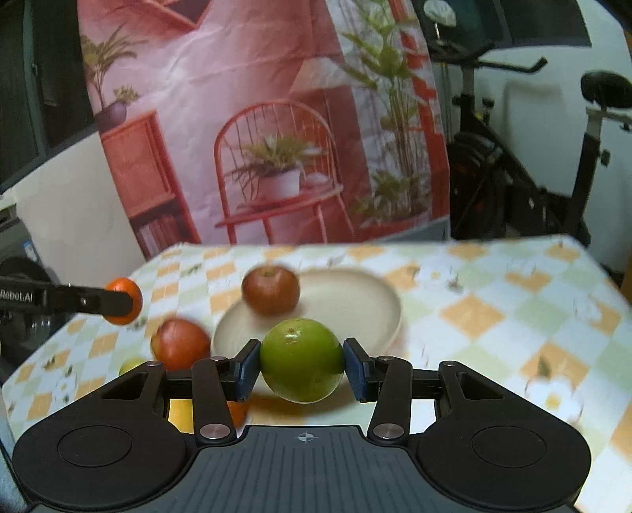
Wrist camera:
<question>Identify which is larger in the physical world, the dark red apple or the green fruit at pixel (301, 360).</question>
<answer>dark red apple</answer>
<question>Imagine the robot picked up the green fruit at pixel (301, 360) and placed it at the plate at pixel (356, 292). Would it have moved the object closer to the camera or farther from the camera?</question>
<answer>farther</answer>
<question>quick depth q: does the dark red apple need to go farther from the cam or closer to the cam to get to the green fruit at pixel (301, 360)?</question>
<answer>closer</answer>
